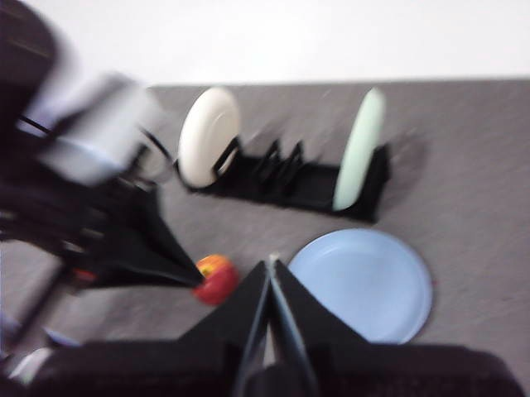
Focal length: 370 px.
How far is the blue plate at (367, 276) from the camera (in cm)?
51.9
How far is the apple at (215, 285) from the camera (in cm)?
55.1
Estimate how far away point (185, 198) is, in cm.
78.1
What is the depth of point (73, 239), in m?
0.247
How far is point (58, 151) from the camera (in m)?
0.232
